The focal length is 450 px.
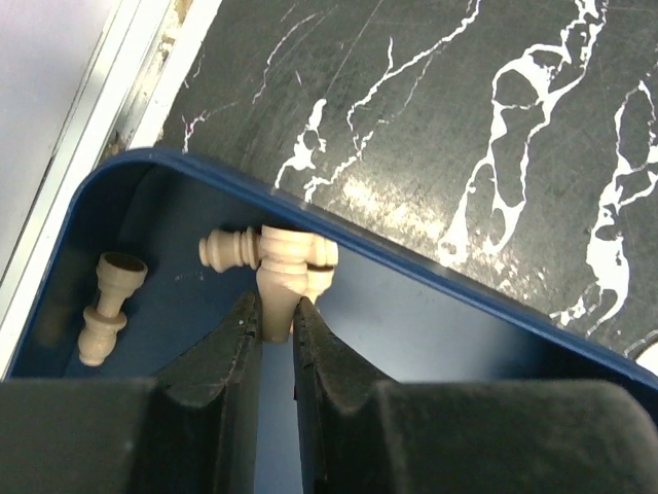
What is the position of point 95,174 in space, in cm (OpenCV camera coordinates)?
(-5.7, -1.8, 10.3)

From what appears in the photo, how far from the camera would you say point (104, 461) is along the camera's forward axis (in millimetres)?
29

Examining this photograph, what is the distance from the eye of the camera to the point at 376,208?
6.71 inches

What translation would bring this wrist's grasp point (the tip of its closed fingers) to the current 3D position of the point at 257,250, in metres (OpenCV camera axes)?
(-0.007, -0.018, 0.003)

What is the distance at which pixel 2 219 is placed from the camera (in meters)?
0.17

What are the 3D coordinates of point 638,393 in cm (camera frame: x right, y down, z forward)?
(8.8, 4.2, 13.5)

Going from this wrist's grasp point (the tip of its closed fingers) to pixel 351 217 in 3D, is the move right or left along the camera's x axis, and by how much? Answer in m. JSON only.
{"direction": "right", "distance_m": 0.026}

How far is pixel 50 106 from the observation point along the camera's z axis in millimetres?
166

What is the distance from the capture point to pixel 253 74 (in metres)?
0.16

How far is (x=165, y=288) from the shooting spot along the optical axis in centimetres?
16.5

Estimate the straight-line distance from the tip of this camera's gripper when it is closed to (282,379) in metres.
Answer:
0.04

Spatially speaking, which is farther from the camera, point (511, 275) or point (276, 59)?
point (511, 275)

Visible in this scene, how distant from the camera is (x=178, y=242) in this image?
16.2cm

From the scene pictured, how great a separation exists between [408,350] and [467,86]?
10.1 centimetres

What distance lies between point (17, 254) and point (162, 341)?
7.3cm

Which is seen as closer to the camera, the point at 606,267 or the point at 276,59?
the point at 276,59

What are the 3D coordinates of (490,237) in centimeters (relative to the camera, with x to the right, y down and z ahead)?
(6.1, -0.4, 17.7)

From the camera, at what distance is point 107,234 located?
0.473 ft

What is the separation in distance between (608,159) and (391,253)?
109 millimetres

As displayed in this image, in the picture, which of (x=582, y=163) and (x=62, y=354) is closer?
(x=62, y=354)

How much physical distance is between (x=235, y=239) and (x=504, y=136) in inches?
4.15

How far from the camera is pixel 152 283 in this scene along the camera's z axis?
164mm

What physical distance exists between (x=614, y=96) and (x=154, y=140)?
169 millimetres

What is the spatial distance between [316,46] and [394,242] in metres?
0.08

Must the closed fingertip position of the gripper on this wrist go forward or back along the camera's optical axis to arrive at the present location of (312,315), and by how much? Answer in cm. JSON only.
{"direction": "back", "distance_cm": 2.8}
